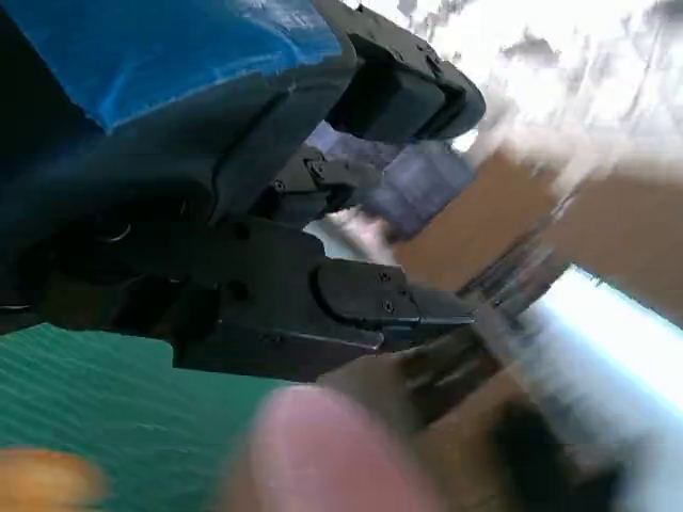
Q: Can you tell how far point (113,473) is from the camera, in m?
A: 0.257 metres.
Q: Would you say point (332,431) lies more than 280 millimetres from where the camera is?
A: Yep.
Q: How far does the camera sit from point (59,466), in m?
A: 0.234 metres.
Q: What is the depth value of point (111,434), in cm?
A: 27.6 centimetres.
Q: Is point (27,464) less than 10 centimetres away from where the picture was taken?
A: Nope.
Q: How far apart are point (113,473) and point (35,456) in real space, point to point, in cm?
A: 4.6 centimetres.
